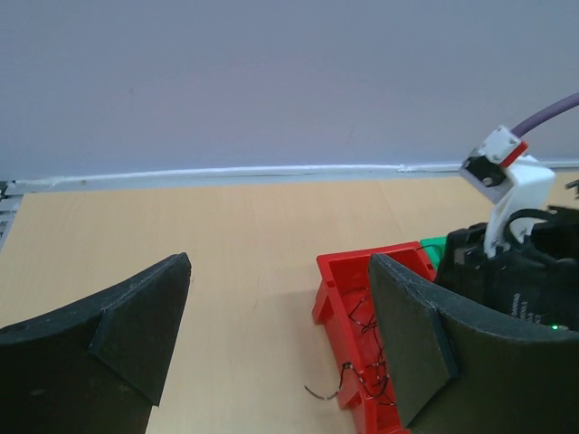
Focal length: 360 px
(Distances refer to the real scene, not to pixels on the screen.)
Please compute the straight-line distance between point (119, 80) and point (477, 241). approximately 16.3in
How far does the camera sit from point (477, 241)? approximately 9.4in
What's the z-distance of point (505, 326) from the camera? approximately 2.8in
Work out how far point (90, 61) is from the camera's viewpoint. approximately 15.4in
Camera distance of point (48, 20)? approximately 14.0in
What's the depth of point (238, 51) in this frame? approximately 16.2in
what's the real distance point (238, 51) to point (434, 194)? approximately 14.1in
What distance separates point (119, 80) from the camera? approximately 16.3in
